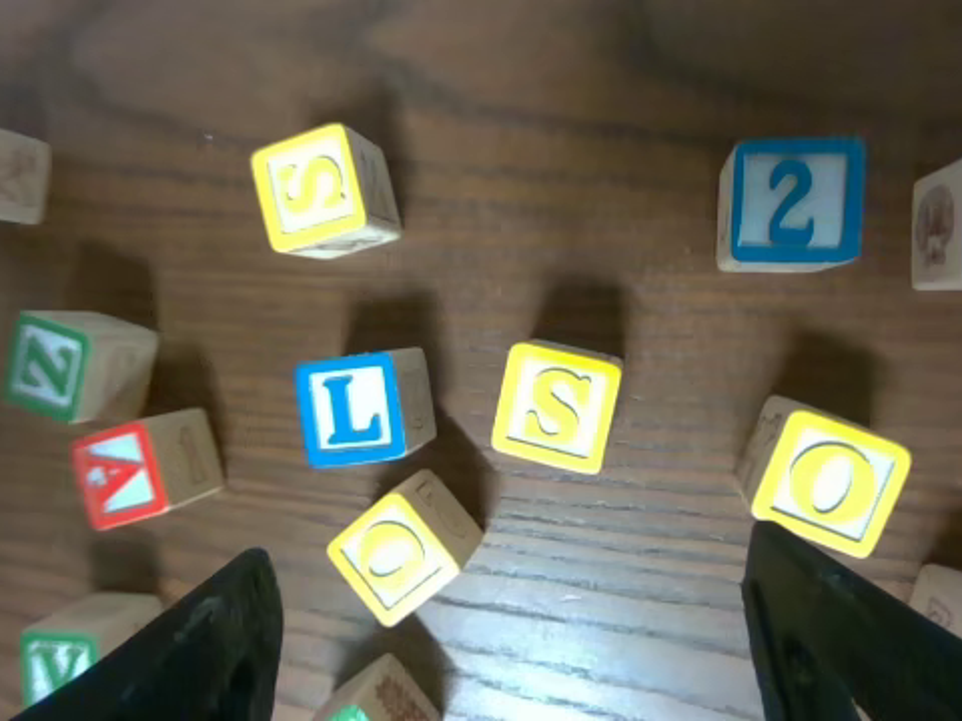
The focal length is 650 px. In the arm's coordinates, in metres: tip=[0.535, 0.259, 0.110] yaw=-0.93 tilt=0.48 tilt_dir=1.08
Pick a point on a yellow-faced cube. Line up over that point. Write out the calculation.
Yellow-faced cube: pixel (818, 469)
Spot straight below the gripper: (572, 473)
Error right in the image ≈ 0.064 m
Error up in the image ≈ 0.009 m
Image right, in the arm's axes = (cos(yaw), sin(yaw)) = (cos(-0.93), sin(-0.93)) = (0.598, -0.802)
Image up, in the arm's axes = (-sin(yaw), cos(yaw)) = (0.802, 0.598)
Move = error right · image right + error up · image up = 0.064 · (0.598, -0.802) + 0.009 · (0.802, 0.598) = (0.045, -0.046) m
Goal = tip + move = (0.535, 0.259) + (0.045, -0.046) = (0.580, 0.213) m
Distance to move = √(0.045² + (-0.046)²) = 0.064 m
Already lined up (within 0.02 m)? 0.064 ≥ 0.02, so no
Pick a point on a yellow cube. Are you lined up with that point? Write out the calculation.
Yellow cube: pixel (321, 173)
Spot straight below the gripper: (572, 473)
Error right in the image ≈ -0.066 m
Error up in the image ≈ 0.087 m
Image right, in the arm's axes = (cos(yaw), sin(yaw)) = (cos(-0.93), sin(-0.93)) = (0.598, -0.802)
Image up, in the arm's axes = (-sin(yaw), cos(yaw)) = (0.802, 0.598)
Move = error right · image right + error up · image up = -0.066 · (0.598, -0.802) + 0.087 · (0.802, 0.598) = (0.030, 0.105) m
Goal = tip + move = (0.535, 0.259) + (0.030, 0.105) = (0.565, 0.364) m
Distance to move = √(0.030² + 0.105²) = 0.109 m
Lined up (within 0.02 m)? 0.109 ≥ 0.02, so no
